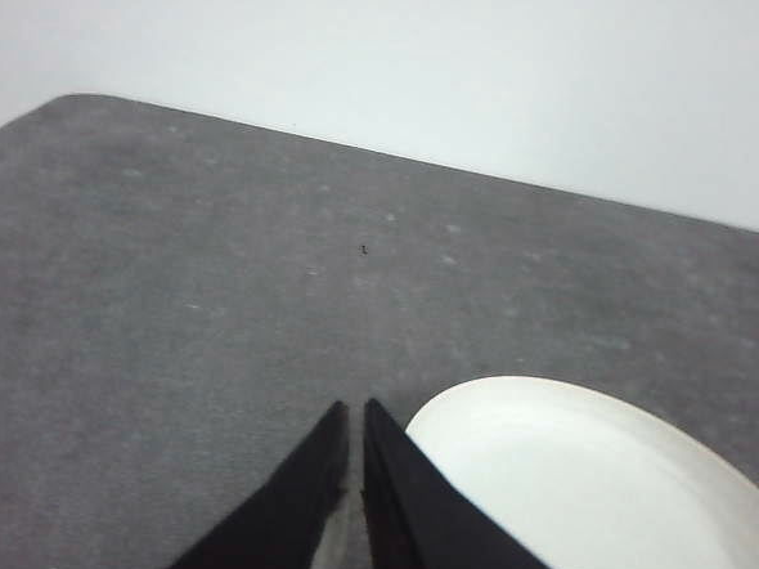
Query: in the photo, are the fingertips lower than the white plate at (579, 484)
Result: no
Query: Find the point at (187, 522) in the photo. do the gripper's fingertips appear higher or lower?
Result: higher
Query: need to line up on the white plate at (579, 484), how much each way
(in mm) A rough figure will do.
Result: right 115; down 138
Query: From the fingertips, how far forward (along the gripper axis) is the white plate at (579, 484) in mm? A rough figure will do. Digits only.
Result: 144
